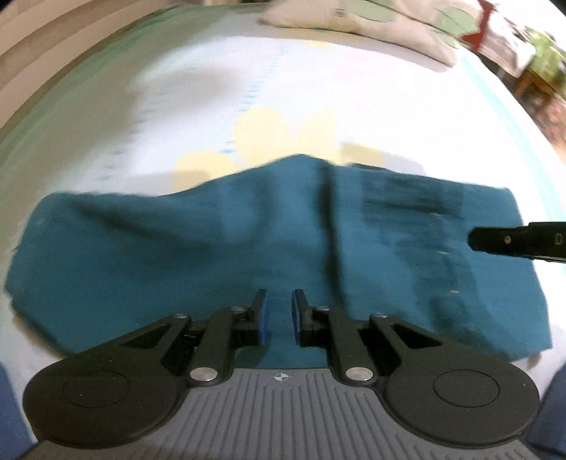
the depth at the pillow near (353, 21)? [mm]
Roughly 499 mm from the viewpoint.

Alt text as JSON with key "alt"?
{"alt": "A black gripper over a teal garment spread out on a bed"}

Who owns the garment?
I can't tell from the photo who owns it.

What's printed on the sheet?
Large yellow flower shapes

